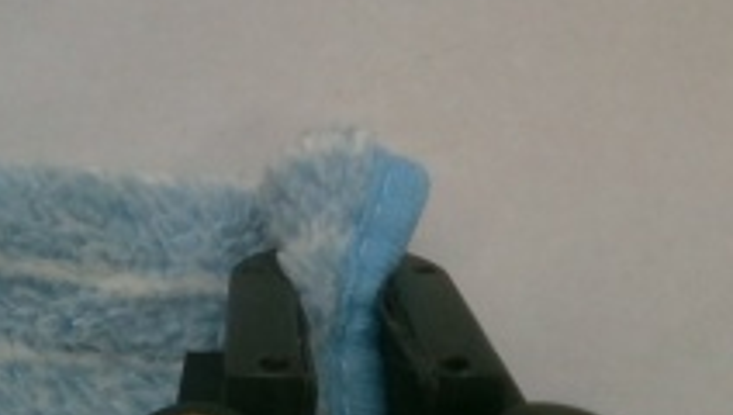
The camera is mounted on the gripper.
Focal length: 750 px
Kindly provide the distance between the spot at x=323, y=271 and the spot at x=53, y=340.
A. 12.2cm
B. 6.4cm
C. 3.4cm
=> C
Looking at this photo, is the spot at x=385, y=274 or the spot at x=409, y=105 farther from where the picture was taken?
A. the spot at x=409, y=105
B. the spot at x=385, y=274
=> A
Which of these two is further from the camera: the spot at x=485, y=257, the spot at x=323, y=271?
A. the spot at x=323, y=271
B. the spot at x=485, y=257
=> B
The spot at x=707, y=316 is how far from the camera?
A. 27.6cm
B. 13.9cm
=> B
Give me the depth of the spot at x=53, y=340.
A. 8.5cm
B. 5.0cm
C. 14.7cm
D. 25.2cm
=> A
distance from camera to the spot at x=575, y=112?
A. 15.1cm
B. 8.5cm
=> A
